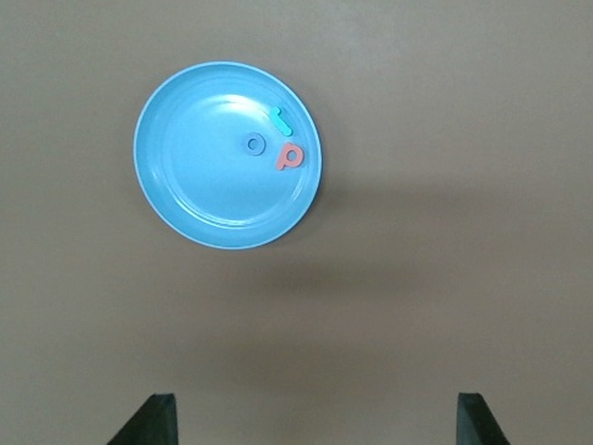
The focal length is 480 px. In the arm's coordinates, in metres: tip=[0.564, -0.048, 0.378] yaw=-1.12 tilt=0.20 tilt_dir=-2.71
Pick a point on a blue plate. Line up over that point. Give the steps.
Blue plate: at (228, 162)
Going straight down, the gripper lands at: (340, 182)
Error right in the image ≈ -0.122 m
Error up in the image ≈ 0.025 m
Image right, in the arm's axes = (cos(yaw), sin(yaw)) = (cos(-1.12), sin(-1.12)) = (0.436, -0.900)
Image up, in the arm's axes = (-sin(yaw), cos(yaw)) = (0.900, 0.436)
Move = error right × image right + error up × image up = -0.122 × (0.436, -0.900) + 0.025 × (0.900, 0.436) = (-0.031, 0.121) m
Goal = tip + move = (0.564, -0.048) + (-0.031, 0.121) = (0.533, 0.073) m
Distance to move = √((-0.031)² + 0.121²) = 0.125 m
Lined up to begin with (within 0.02 m)? 0.125 ≥ 0.02, so no
